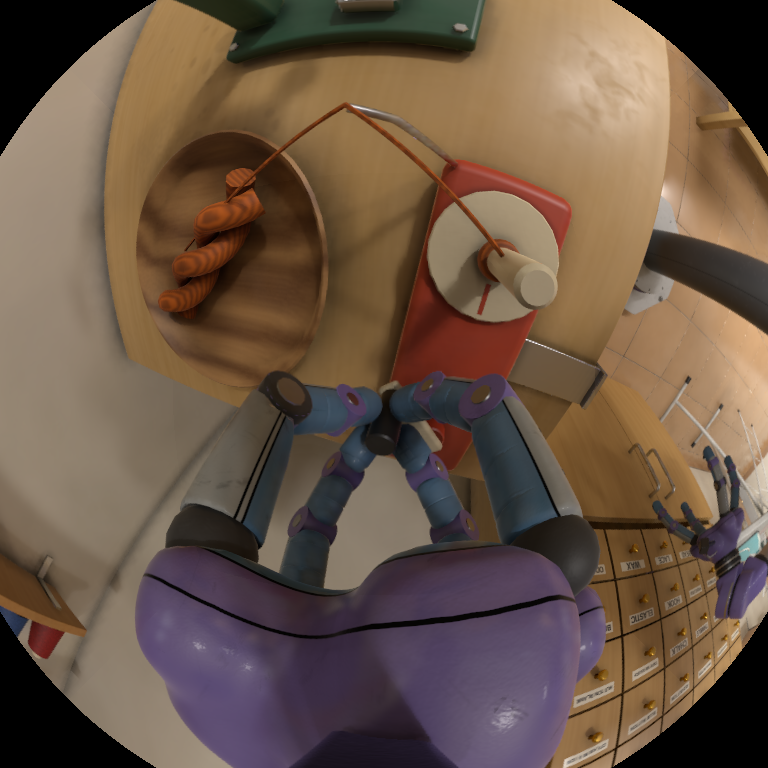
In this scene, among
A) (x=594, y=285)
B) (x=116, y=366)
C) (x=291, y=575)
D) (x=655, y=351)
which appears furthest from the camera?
(x=655, y=351)

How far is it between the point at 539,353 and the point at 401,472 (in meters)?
0.608

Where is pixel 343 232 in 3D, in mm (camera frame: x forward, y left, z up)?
(173, 29, 110)

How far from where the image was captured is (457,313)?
161 millimetres

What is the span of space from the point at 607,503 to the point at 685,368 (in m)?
1.217

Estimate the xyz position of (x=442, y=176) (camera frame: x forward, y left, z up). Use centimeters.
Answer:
(12.0, -3.4, 11.9)

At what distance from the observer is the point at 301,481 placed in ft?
2.091

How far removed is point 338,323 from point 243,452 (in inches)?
6.60

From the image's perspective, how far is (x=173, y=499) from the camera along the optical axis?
483mm

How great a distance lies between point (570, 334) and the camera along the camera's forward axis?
177 millimetres

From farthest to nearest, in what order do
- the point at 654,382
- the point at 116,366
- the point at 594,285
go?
the point at 654,382 > the point at 116,366 > the point at 594,285

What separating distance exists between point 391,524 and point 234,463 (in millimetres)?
623

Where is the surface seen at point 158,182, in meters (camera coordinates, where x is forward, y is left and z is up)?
(0.128, 0.200, 0.178)

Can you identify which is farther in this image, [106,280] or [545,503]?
[106,280]

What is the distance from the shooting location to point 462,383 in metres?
0.111

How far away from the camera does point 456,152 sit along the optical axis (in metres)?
0.126

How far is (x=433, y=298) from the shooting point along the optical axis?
0.523 ft

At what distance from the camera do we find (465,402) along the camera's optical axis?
9.9cm

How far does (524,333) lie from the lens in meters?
0.159

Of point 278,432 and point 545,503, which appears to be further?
point 278,432

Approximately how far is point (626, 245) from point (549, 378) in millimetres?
131

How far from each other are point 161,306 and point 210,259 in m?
0.088

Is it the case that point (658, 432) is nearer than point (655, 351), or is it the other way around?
point (658, 432)
